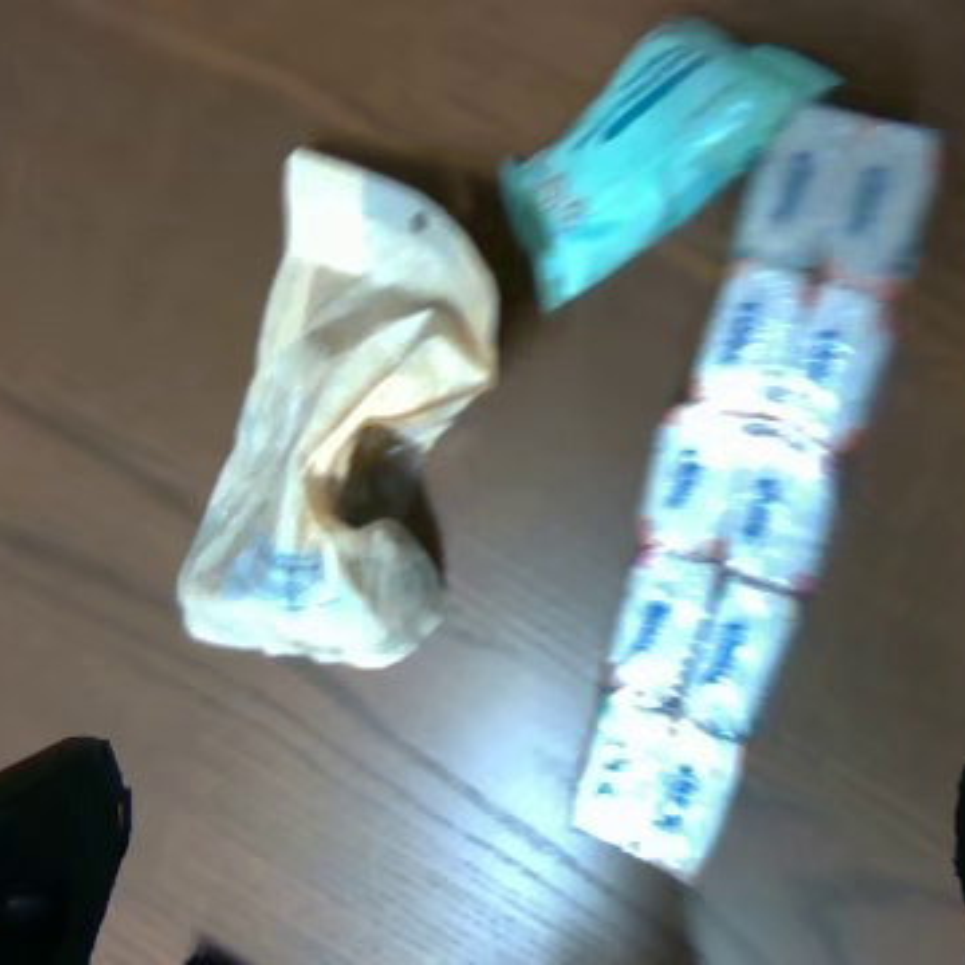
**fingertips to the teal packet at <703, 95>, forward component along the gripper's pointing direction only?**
Approx. 28.2 cm.

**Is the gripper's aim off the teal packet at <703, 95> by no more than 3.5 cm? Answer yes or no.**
no

